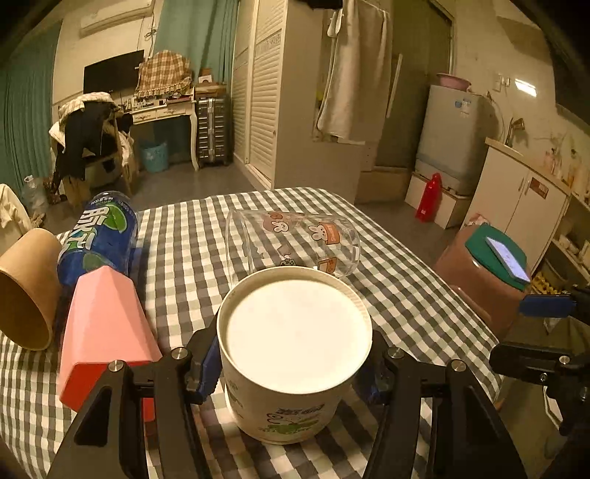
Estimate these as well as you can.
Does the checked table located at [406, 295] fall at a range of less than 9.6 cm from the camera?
Nope
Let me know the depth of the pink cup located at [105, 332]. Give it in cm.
7.5 cm
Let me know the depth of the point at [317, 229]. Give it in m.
0.161 m
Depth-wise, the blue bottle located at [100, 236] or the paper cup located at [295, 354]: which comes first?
The paper cup
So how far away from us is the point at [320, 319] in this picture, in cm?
7.4 cm
